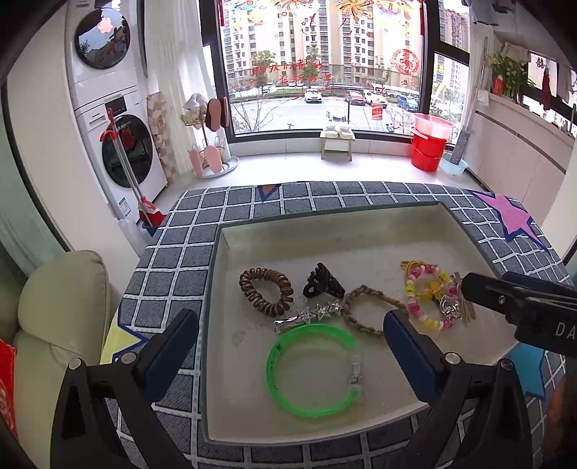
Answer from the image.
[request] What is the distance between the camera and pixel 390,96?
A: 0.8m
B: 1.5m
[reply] B: 1.5m
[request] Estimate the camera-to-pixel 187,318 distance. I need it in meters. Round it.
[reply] 0.1m
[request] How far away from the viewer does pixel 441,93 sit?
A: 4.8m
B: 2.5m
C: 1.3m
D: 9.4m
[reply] C: 1.3m
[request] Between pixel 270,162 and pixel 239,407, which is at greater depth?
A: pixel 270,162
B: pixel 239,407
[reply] A: pixel 270,162
